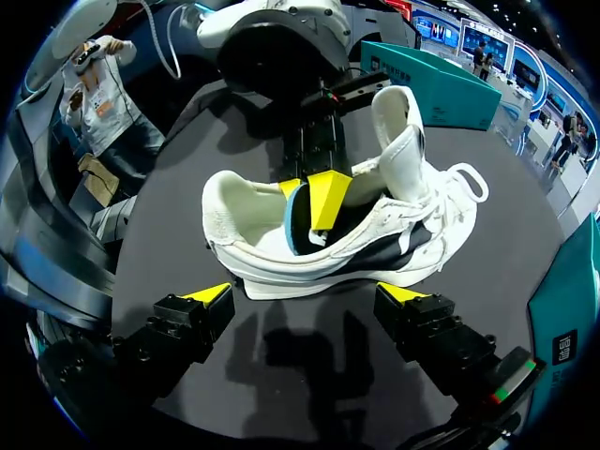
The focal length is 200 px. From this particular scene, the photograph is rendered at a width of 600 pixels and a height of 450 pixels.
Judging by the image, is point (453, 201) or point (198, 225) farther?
point (198, 225)

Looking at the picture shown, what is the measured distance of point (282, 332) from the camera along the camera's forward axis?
16.5cm

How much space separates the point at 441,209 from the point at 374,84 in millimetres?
113

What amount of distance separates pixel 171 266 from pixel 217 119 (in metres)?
0.373

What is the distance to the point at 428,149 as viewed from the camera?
11.87 inches

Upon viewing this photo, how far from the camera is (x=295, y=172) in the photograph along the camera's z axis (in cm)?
13.9

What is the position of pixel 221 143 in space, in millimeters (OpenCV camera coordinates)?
(-161, -141, 348)

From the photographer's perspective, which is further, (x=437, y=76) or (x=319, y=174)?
(x=437, y=76)

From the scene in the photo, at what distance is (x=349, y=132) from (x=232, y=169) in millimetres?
216

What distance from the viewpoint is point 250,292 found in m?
0.176

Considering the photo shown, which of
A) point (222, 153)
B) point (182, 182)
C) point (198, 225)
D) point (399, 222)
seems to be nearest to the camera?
point (399, 222)

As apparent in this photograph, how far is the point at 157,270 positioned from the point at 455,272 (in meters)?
0.374

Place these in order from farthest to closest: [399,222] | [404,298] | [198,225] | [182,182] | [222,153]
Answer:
[222,153] → [182,182] → [198,225] → [399,222] → [404,298]

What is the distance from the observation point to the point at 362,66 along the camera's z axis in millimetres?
508

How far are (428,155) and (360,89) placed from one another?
0.257 metres

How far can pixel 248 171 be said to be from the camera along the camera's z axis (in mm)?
293

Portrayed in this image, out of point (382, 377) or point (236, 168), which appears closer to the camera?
point (382, 377)

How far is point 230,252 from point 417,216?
123 mm

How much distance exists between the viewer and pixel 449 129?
0.345 metres

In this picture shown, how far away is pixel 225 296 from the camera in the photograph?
9.7 cm

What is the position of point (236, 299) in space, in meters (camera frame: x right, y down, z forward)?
(-0.070, 0.087, 0.185)

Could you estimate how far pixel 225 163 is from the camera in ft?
1.019

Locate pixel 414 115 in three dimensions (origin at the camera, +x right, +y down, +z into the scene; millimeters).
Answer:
(55, -50, 79)
